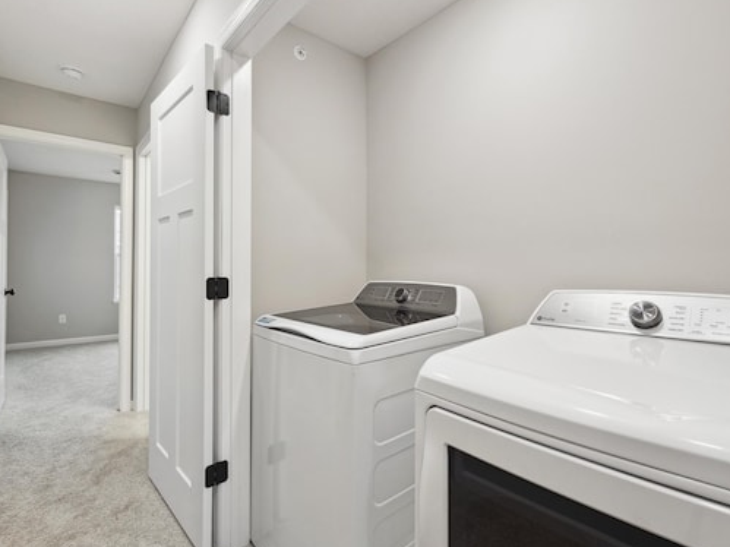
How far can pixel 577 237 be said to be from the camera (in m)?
1.39

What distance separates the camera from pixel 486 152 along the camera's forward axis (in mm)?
1663

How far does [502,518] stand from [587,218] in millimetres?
1050

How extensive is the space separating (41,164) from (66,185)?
72 cm

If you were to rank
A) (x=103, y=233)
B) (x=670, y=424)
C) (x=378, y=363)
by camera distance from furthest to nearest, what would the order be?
(x=103, y=233)
(x=378, y=363)
(x=670, y=424)

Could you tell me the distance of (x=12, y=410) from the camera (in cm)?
323

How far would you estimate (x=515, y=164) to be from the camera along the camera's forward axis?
1563mm

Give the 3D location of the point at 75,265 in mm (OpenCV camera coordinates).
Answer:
(-4019, -119, 5829)

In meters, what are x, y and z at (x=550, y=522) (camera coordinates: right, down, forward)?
(0.31, 0.41, 0.65)

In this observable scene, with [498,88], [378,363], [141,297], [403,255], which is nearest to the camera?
[378,363]

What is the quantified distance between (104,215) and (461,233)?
5.93 m

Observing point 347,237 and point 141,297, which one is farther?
point 141,297

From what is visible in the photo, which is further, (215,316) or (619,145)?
(215,316)

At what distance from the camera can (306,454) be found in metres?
1.36

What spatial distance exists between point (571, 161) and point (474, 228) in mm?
463

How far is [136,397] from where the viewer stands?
3.20 meters

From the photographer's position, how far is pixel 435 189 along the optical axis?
1.89 m

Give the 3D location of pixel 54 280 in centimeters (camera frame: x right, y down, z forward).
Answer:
(-419, 8, 569)

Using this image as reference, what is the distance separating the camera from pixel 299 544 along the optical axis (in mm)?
1389

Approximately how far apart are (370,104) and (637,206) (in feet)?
4.90

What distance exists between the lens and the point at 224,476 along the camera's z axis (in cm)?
162

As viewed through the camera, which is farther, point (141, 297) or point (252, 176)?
point (141, 297)

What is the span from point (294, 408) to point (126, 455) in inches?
67.3
